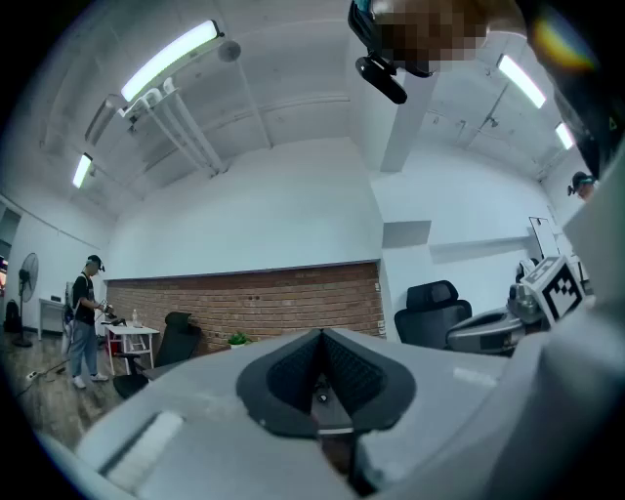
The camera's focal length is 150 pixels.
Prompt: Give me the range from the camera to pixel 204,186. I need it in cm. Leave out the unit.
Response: 161.0

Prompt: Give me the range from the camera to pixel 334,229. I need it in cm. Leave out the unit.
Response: 119.1

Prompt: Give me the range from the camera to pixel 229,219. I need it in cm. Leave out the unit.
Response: 135.3

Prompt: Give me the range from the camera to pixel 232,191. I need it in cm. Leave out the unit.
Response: 148.1

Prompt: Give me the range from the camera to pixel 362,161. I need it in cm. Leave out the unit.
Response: 142.2

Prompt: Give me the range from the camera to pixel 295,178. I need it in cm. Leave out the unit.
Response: 143.4

